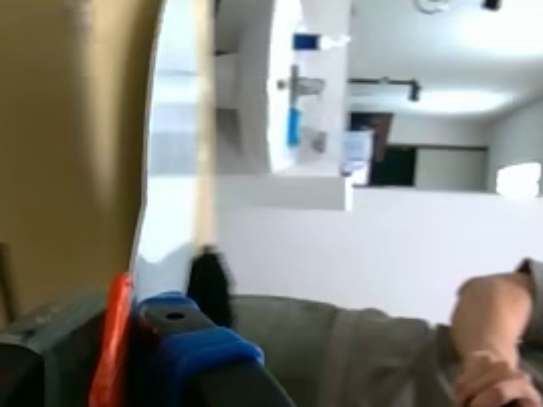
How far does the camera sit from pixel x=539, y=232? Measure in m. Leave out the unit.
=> 2.43
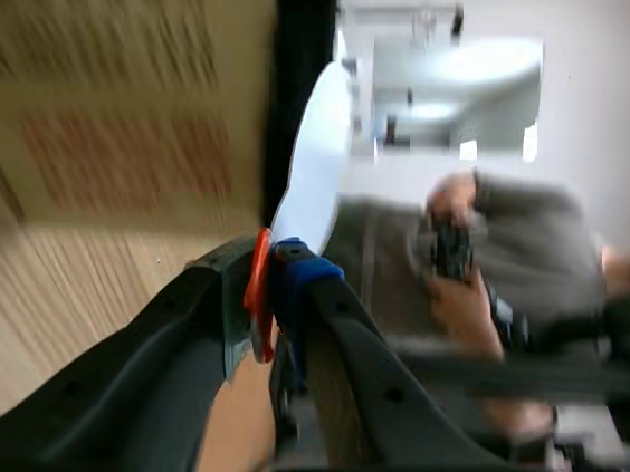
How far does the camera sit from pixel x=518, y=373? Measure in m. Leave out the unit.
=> 0.73
